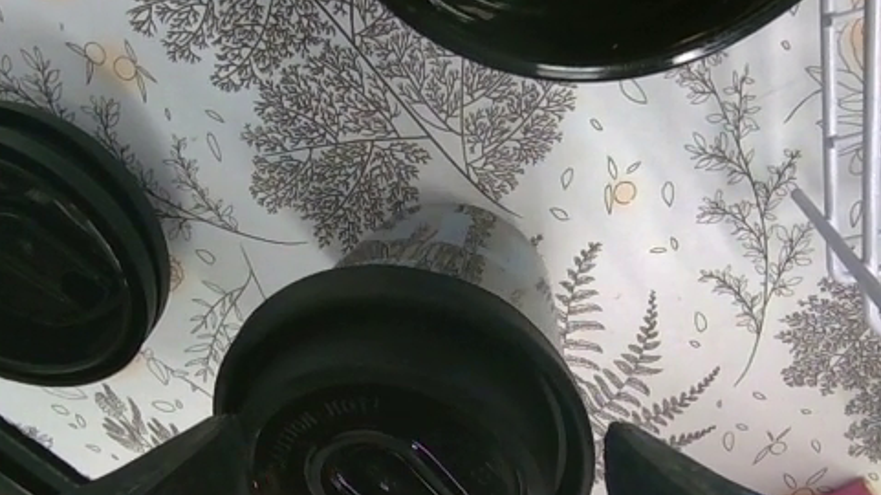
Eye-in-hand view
I need the distance from the fingertips to the black lid.
Answer:
0.006 meters
